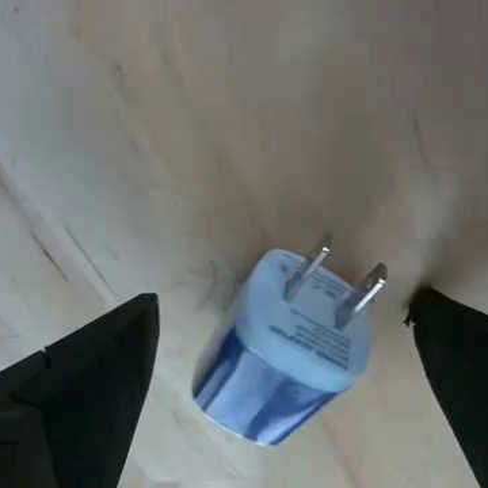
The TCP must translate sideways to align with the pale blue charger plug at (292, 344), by 0.4 centimeters left.
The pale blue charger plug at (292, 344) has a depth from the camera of 7.8 centimeters.
